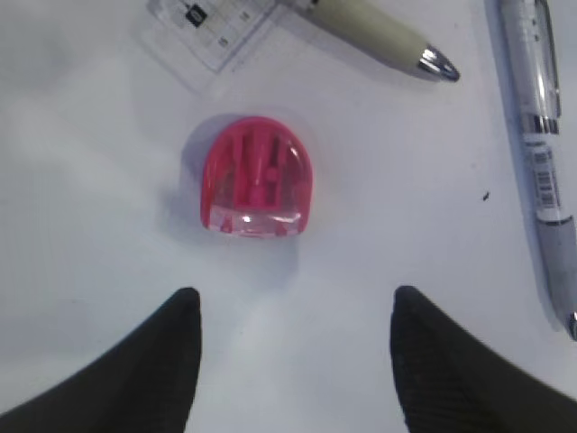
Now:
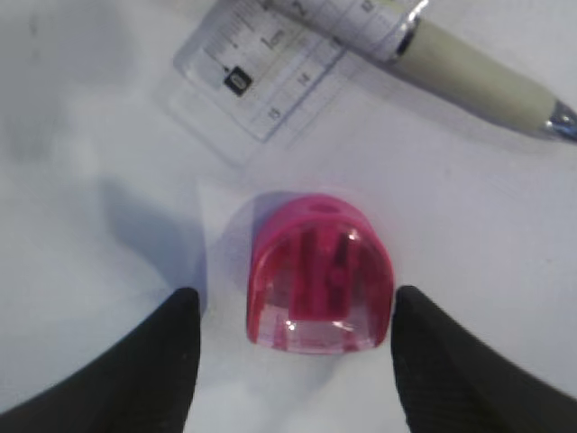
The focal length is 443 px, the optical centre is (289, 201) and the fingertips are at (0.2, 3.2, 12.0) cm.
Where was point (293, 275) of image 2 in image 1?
[236, 172]
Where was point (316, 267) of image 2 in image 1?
[254, 166]
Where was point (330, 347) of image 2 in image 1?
[265, 232]
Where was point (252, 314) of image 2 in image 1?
[205, 205]
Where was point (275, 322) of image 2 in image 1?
[223, 212]
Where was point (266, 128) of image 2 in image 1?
[218, 60]
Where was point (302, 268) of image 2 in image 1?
[243, 166]
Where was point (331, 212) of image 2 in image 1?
[265, 119]
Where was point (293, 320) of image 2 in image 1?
[236, 210]
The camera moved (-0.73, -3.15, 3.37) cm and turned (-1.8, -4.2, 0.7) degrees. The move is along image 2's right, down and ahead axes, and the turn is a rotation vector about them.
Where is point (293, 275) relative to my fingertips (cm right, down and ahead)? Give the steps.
Match in image 1: (236, 172)
Lens distortion: small
Corrected for the turn = (236, 172) rotated by (1.8, 4.2, -0.7) degrees = (268, 159)
Shift in y = 159 - 275 = -116 px
Pixels from centre = 159 - 201 = -42 px
Depth = (focal length × move down - pixels from centre × move ahead) / shift = (443 × (-3.15) - (-42) × 3.37) / (-116) = (-1395.45 - (-141.54)) / (-116) = -1253.91 / (-116) = 10.8 cm
Right of the camera = (x - centre x) × depth / focal length = (293 - 289) × 10.8 / 443 = 0.1 cm
Down from the camera = (y - centre y) × depth / focal length = (275 - 201) × 10.8 / 443 = 1.8 cm
From the fingertips = (right, down, depth) - fingertips = (0.1, 1.8, 10.8) - (0.2, 3.2, 12.0) = (-0.1, -1.4, -1.2) cm
Would the fingertips close on that exact spot? maybe
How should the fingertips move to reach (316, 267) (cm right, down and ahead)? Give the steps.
Match in image 1: (254, 166)
Lens distortion: small
Corrected for the turn = (254, 166) rotated by (1.8, 4.2, -0.7) degrees = (286, 152)
Shift in y = 152 - 267 = -115 px
Pixels from centre = 152 - 201 = -49 px
Depth = (focal length × move down - pixels from centre × move ahead) / shift = (443 × (-3.15) - (-49) × 3.37) / (-115) = (-1395.45 - (-165.13)) / (-115) = -1230.32 / (-115) = 10.7 cm
Right of the camera = (x - centre x) × depth / focal length = (316 - 289) × 10.7 / 443 = 0.7 cm
Down from the camera = (y - centre y) × depth / focal length = (267 - 201) × 10.7 / 443 = 1.6 cm
From the fingertips = (right, down, depth) - fingertips = (0.7, 1.6, 10.7) - (0.2, 3.2, 12.0) = (0.5, -1.6, -1.3) cm
Would the fingertips close on that exact spot? no
